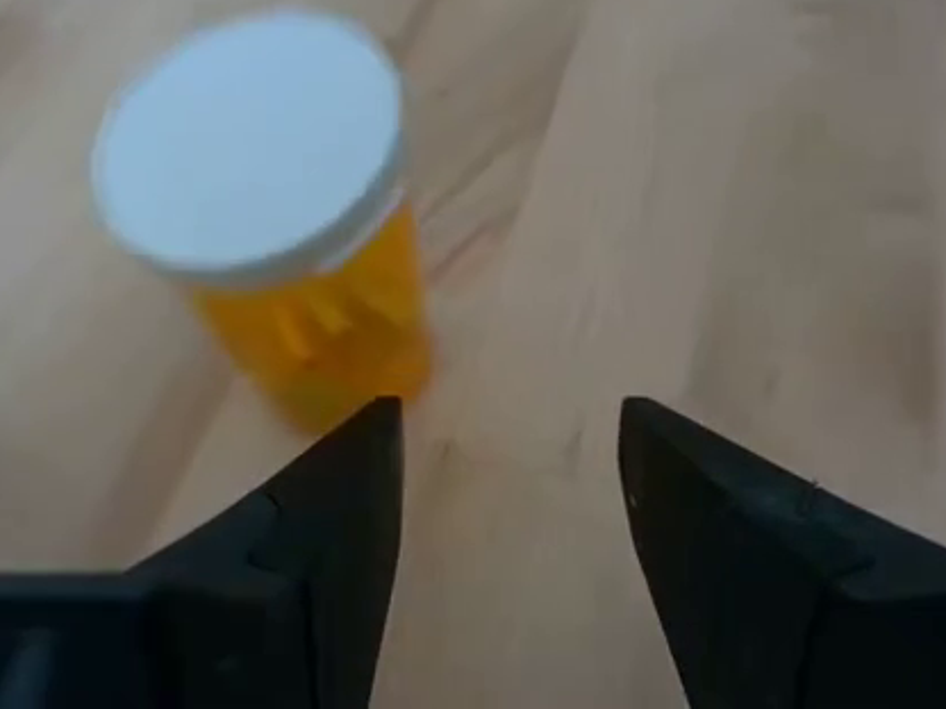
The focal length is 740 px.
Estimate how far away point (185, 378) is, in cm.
16.5
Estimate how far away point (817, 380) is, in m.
0.157
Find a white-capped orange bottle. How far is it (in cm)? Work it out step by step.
Position in the image: (249, 148)
Endpoints: (119, 242), (408, 208)
Apparent size = √((408 - 119)² + (242 - 208)²) = 291 px
True size ≈ 3.8 cm
Distance = focal length × true size / apparent size = 740 × 3.8 / 291 = 9.7 cm
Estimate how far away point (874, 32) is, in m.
0.213
